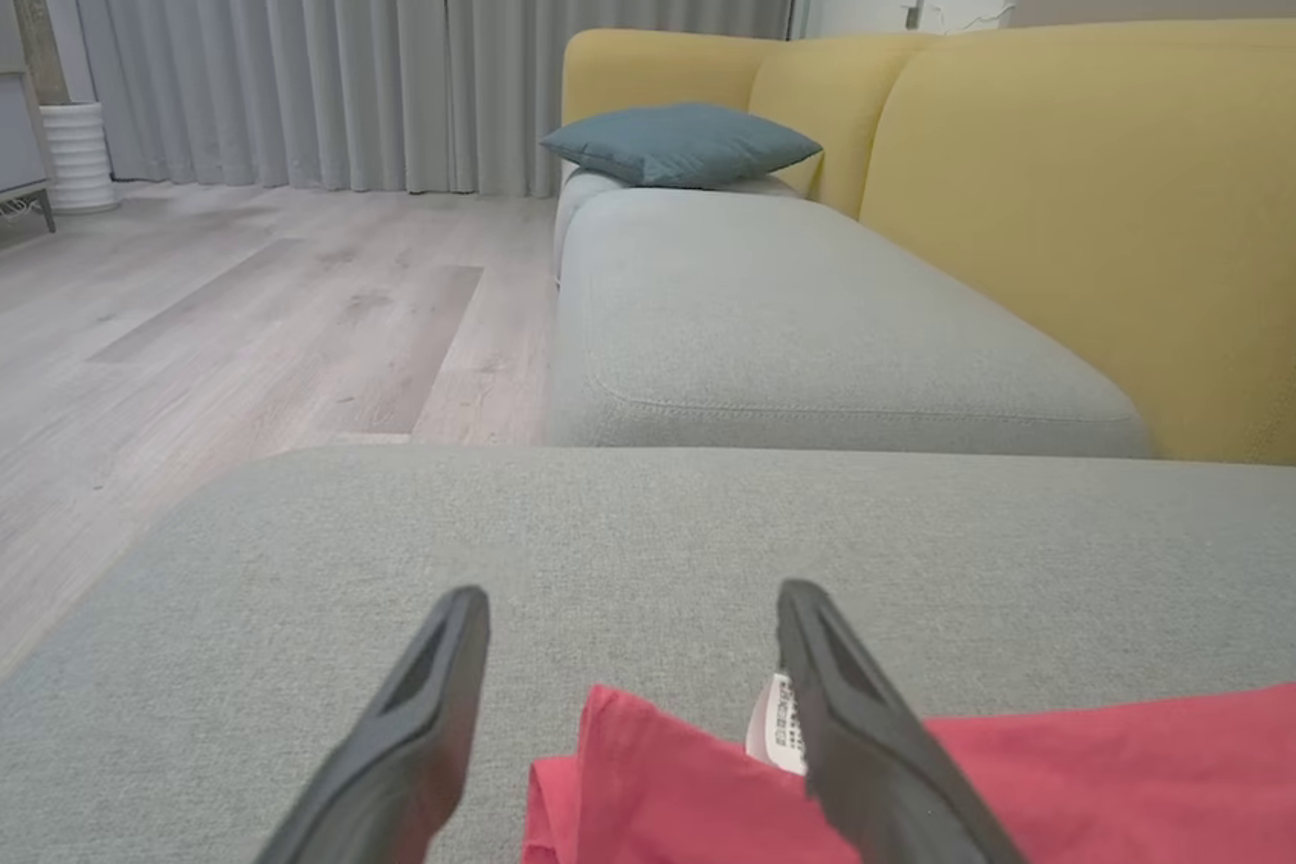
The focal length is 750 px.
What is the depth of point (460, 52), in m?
3.18
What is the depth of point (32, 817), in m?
0.24
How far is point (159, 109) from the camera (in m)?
3.20
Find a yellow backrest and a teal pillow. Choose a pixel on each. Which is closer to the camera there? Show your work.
Yellow backrest: pixel (1276, 206), depth ~ 61.0 cm
Teal pillow: pixel (686, 145), depth ~ 157.3 cm
Comparison: 61.0 < 157.3
Answer: yellow backrest
